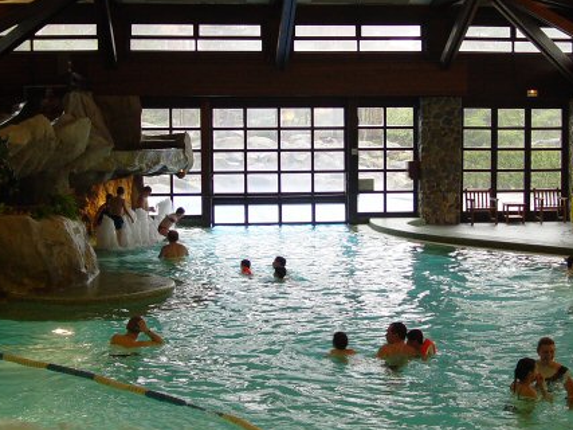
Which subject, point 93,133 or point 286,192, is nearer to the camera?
point 93,133

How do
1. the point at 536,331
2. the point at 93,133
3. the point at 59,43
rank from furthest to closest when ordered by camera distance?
the point at 59,43
the point at 93,133
the point at 536,331

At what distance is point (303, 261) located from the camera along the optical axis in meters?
17.1

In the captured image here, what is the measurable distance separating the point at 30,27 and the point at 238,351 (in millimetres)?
11678

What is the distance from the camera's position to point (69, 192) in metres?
16.8

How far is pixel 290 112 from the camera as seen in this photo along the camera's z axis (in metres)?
23.1

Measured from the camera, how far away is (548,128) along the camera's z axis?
23.4 m

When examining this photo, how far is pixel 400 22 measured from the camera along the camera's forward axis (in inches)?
893

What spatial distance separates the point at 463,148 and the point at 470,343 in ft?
42.4

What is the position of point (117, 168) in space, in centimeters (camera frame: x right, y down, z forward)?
(-345, -95, 1890)

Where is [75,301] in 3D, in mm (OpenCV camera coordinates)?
(-2856, 1174, 12577)

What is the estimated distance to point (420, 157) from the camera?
2285 cm

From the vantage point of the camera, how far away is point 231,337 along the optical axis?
37.1 feet

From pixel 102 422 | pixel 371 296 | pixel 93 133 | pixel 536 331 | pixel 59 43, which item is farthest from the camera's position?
pixel 59 43

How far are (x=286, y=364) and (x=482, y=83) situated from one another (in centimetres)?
1453

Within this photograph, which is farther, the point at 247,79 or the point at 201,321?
the point at 247,79

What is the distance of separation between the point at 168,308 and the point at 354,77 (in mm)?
11302

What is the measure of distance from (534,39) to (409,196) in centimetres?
510

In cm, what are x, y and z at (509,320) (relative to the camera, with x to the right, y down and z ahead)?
(294, 139, 1200)

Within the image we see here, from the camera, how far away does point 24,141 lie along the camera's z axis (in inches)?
559

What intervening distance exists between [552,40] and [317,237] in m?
7.66

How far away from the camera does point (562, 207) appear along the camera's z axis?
23.2 metres

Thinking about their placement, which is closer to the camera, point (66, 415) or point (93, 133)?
point (66, 415)
